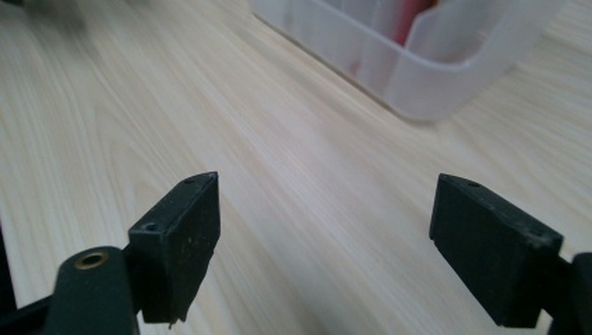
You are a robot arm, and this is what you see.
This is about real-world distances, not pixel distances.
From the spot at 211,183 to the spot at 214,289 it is 0.078 metres.
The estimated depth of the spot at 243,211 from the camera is 0.167 metres.
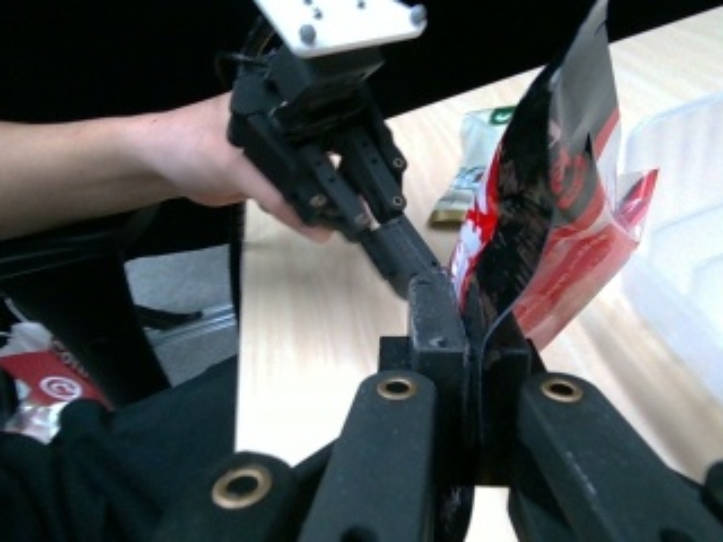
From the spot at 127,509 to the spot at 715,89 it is 0.525 metres.
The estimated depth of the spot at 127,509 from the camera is 0.306 metres.
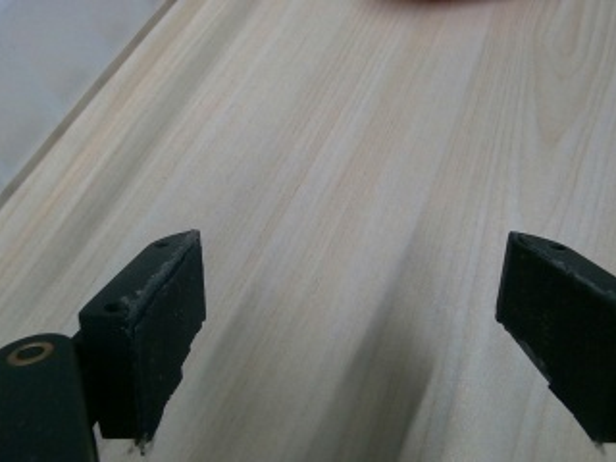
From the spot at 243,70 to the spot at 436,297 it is 0.110 metres.
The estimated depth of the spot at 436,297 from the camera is 0.132 metres.
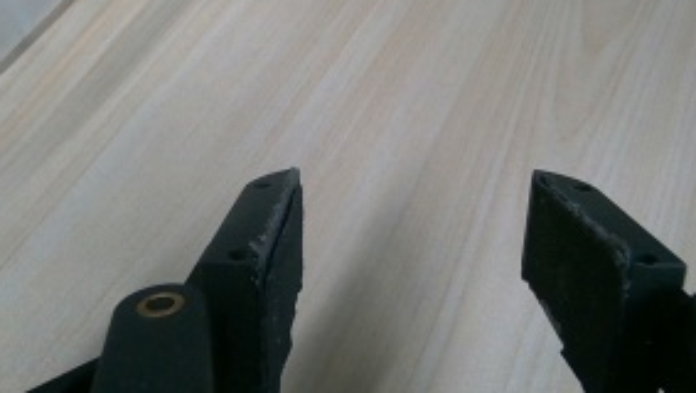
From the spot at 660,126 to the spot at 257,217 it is 0.162 metres.
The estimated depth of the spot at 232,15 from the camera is 0.177 metres.
